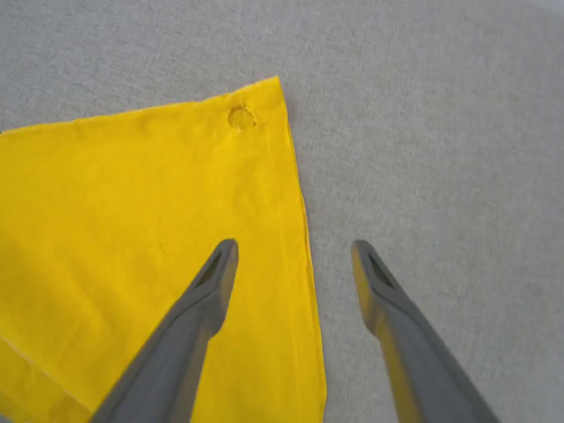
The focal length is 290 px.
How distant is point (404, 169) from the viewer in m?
0.210

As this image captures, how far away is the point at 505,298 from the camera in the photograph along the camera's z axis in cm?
20.4

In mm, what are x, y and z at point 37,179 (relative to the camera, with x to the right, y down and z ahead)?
(-174, -23, 209)

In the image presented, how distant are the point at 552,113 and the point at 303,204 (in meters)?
0.223

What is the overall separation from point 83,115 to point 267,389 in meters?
0.235

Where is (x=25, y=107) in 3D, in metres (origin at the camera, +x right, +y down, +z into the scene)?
(-0.190, -0.077, 0.215)

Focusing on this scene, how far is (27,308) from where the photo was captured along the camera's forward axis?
0.201 meters

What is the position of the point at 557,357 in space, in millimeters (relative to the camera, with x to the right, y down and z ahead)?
(210, 112, 204)

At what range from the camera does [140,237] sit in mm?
205

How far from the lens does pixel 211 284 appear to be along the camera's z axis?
0.282 feet

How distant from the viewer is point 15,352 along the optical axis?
0.200m

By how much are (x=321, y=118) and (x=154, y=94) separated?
0.124m

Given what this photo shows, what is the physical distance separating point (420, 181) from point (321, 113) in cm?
8.9

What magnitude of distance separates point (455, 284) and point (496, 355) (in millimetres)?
62

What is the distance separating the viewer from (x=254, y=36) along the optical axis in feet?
0.733

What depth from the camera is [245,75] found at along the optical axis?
21.8 centimetres

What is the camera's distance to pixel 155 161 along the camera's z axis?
0.210 meters

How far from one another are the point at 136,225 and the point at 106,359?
9.3 cm
